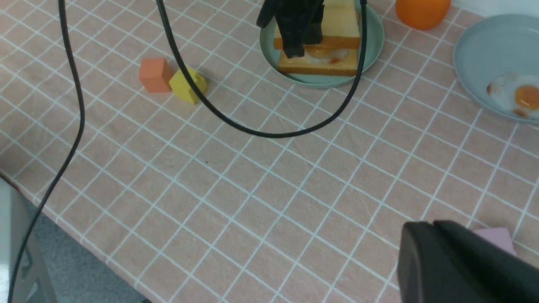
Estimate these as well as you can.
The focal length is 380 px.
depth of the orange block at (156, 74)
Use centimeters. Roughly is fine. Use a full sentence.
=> Along the camera's viewing axis, the orange block at (156, 74) is 55 cm out.
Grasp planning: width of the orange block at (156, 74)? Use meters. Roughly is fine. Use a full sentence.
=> The real width of the orange block at (156, 74) is roughly 0.05 m.
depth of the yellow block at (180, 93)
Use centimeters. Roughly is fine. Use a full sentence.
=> The camera sees the yellow block at (180, 93) at a depth of 55 cm.
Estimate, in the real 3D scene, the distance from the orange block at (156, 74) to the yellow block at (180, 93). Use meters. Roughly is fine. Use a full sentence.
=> distance from the orange block at (156, 74) to the yellow block at (180, 93) is roughly 0.04 m
